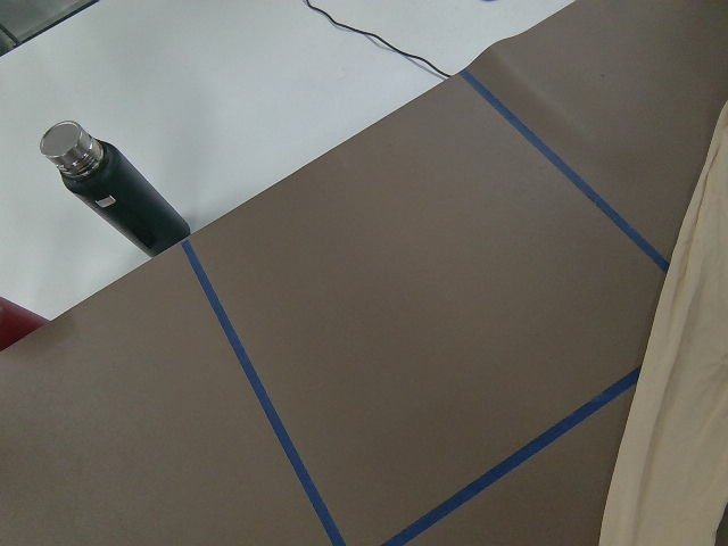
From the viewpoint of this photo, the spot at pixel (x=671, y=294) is fifty centimetres away.
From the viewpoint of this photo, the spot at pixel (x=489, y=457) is forty-eight centimetres away.
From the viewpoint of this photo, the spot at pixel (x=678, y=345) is forty-eight centimetres away.
